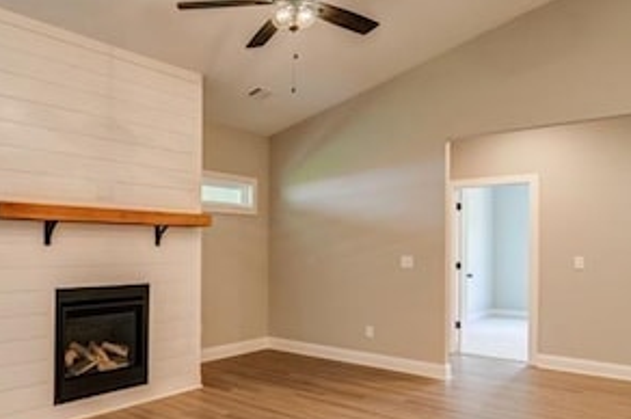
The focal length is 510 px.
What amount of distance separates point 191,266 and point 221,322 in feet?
5.27

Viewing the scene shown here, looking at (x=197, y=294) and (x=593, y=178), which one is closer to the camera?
(x=197, y=294)

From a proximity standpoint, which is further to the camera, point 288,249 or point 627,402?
point 288,249

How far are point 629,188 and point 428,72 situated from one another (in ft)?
8.13

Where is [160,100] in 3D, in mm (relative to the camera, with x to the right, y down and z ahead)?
(-1429, -972, 4492)

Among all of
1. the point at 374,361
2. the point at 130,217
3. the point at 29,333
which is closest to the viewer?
the point at 29,333

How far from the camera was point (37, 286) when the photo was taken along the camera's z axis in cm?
340

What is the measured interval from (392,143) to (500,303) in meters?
6.05

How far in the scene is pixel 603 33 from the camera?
496cm

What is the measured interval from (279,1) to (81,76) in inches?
70.4

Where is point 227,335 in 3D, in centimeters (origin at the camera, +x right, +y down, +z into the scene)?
(-114, 159, 620)

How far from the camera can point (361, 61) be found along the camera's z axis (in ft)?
18.0

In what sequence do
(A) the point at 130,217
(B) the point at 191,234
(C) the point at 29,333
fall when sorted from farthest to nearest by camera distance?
(B) the point at 191,234 → (A) the point at 130,217 → (C) the point at 29,333

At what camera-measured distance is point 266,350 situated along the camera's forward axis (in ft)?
21.6

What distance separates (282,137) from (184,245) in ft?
8.52

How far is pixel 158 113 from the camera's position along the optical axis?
176 inches

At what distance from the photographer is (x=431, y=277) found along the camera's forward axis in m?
5.66

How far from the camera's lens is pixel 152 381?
13.9 feet

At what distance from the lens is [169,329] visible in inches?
176

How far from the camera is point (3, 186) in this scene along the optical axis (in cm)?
321

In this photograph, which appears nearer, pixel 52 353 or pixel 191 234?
pixel 52 353

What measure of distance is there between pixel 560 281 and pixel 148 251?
4.69 m

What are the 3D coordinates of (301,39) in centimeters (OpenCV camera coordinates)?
(-20, -150, 481)
